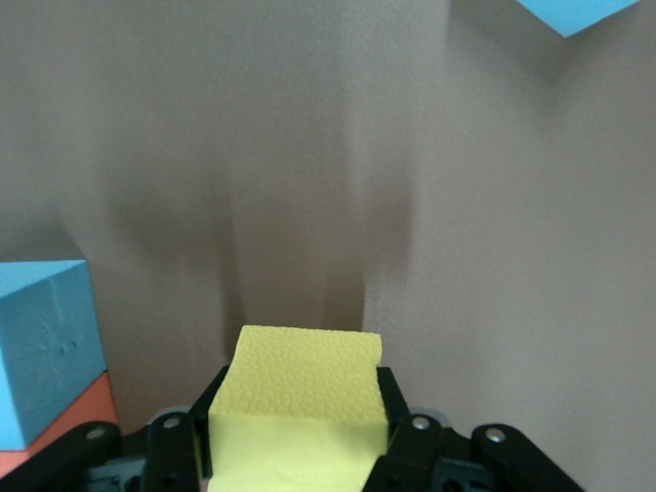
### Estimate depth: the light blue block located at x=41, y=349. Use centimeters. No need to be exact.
It's 16 centimeters away.

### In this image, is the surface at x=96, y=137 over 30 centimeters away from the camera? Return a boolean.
False

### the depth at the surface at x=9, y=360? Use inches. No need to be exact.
About 6 inches from the camera.

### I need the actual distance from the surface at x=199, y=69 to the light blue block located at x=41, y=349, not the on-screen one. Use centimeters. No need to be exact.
Roughly 14 centimeters in a straight line.

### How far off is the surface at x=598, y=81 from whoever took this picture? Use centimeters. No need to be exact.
18 centimeters, roughly.

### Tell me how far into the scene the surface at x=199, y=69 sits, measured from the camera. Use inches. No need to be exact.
Approximately 7 inches.

